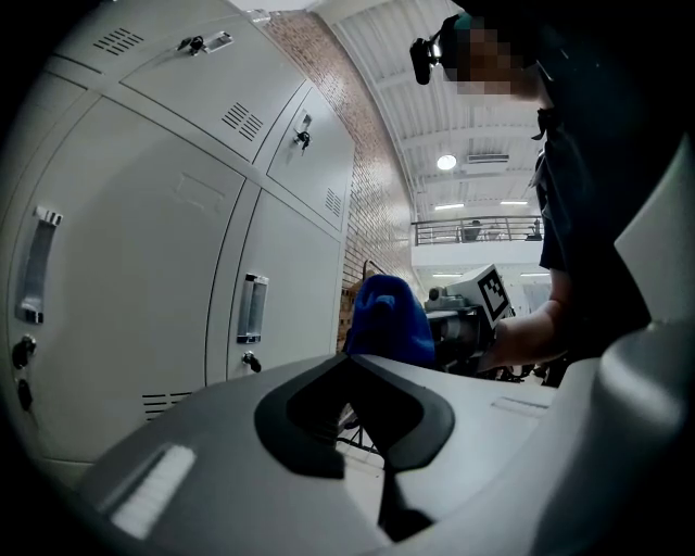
Prompt: Determine whether the blue cloth at pixel [390, 318] or the spot at [232, 361] is closer to the camera. Use a full sentence.
Response: In the depth comparison of the blue cloth at pixel [390, 318] and the spot at [232, 361], the closer one is the blue cloth at pixel [390, 318].

Prompt: Is the spot at [263, 378] more distant from the camera than 0.052 m?
Response: yes

Prompt: What's the distance between the spot at [425, 265] and the blue cloth at pixel [390, 318]? Use a full sentence.
Response: From the spot at [425, 265] to the blue cloth at pixel [390, 318] it is 4.46 m.

